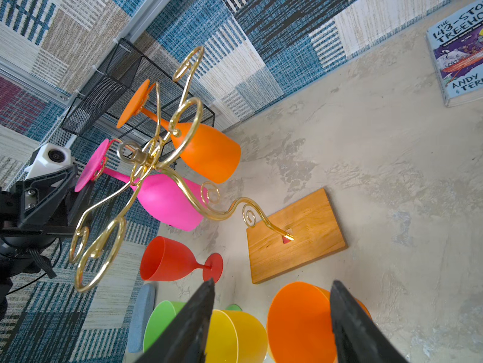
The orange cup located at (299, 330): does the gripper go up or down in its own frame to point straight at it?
down
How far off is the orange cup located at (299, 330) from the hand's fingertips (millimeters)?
203 mm
